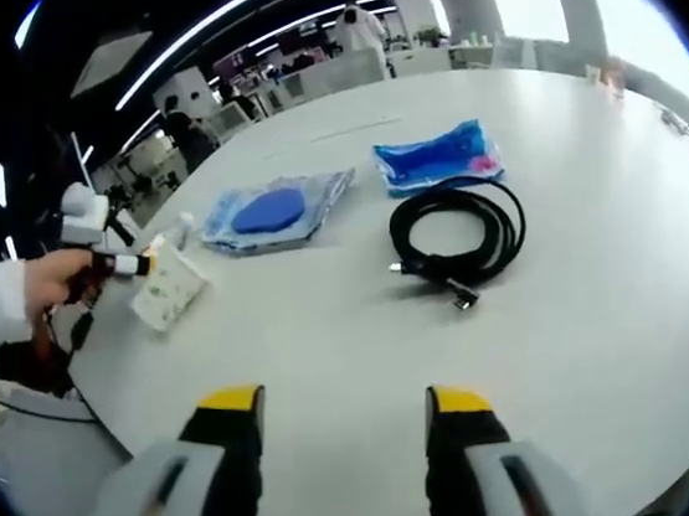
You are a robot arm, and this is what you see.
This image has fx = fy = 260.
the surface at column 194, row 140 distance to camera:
3000 mm.
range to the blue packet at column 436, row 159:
264 mm.
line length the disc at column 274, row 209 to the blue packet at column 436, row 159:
196 mm.
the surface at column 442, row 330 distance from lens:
149 mm.
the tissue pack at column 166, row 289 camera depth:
230 mm.
